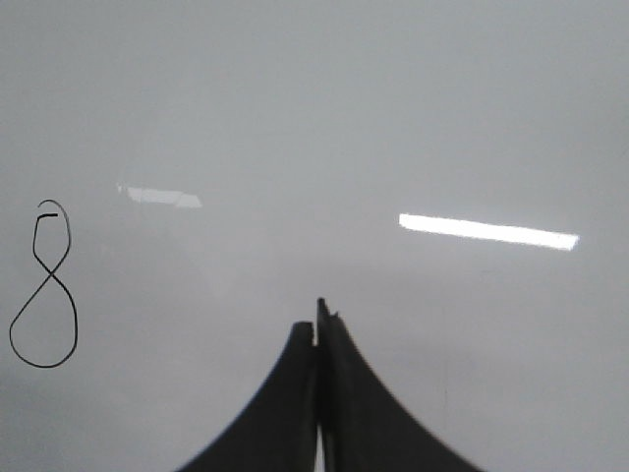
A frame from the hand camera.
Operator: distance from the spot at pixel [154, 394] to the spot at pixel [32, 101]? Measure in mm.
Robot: about 296 millimeters
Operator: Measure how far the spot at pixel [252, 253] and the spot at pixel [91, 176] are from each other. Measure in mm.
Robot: about 172 millimeters
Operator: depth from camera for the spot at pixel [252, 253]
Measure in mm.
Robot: about 398 millimeters
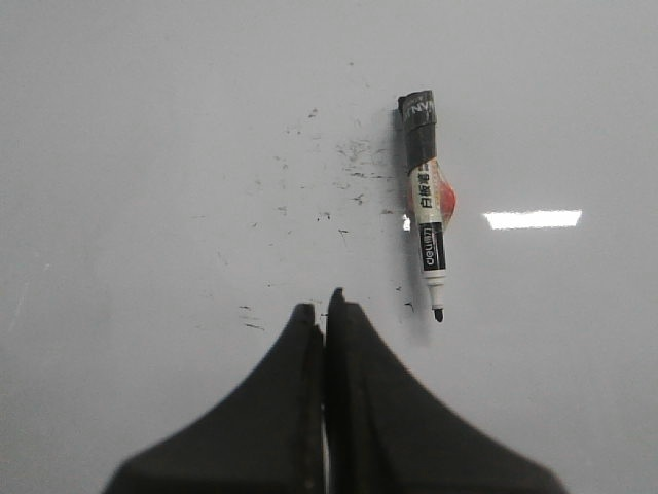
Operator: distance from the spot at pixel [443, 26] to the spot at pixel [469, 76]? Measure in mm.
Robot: about 37 millimeters
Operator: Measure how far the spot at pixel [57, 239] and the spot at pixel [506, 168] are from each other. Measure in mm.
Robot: about 298 millimeters
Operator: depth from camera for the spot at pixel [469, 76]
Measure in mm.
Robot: about 327 millimeters
